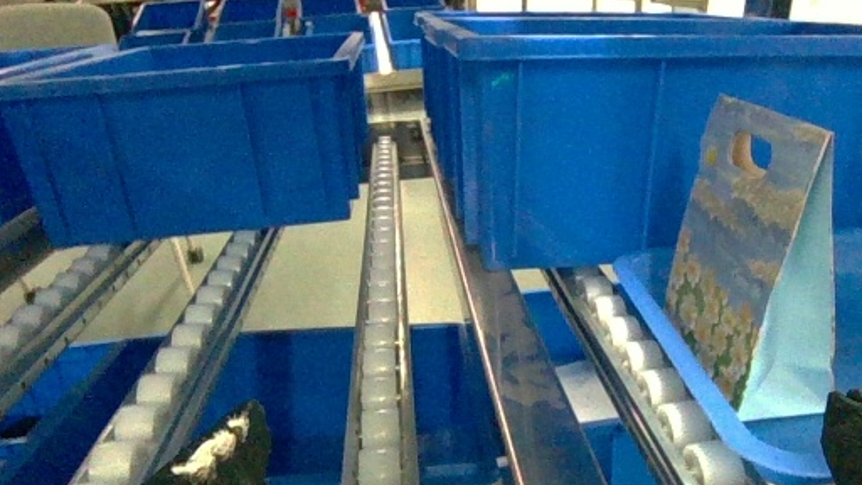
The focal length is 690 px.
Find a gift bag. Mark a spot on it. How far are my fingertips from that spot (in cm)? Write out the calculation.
Where the fingertips would meet: pixel (554, 421), depth: about 10.0 cm
Gift bag: pixel (751, 290), depth: about 35.1 cm
Ahead = object depth - fingertip depth = 35.1 - 10.0 = 25.1 cm
Right of the fingertips: about 12.2 cm
Down from the fingertips: about -1.1 cm
Total distance = sqrt(ahead^2 + right^2 + down^2) = sqrt(25.1^2 + 12.2^2 + (-1.1)^2) = 27.9 cm
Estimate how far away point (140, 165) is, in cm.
66.0
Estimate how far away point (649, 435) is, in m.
0.385
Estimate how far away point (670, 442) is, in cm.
36.9
